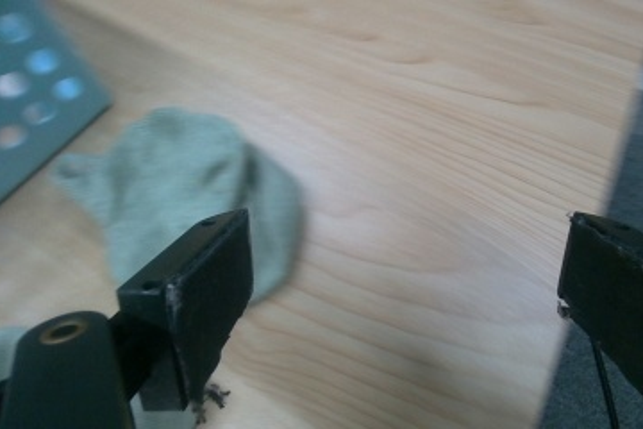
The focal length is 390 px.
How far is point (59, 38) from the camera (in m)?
0.16
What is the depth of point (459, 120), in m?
0.20
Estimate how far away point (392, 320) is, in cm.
15.3
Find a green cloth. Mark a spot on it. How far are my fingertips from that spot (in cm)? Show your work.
Where the fingertips would meet: at (398, 236), depth ≈ 11.2 cm
Green cloth: at (177, 179), depth ≈ 16.2 cm
Ahead = object depth - fingertip depth = 16.2 - 11.2 = 5.0 cm
Right of the fingertips ≈ -8.8 cm
Down from the fingertips ≈ -2.1 cm
Distance = √(ahead² + right² + down²) = √(5.0² + (-8.8)² + (-2.1)²) = 10.3 cm
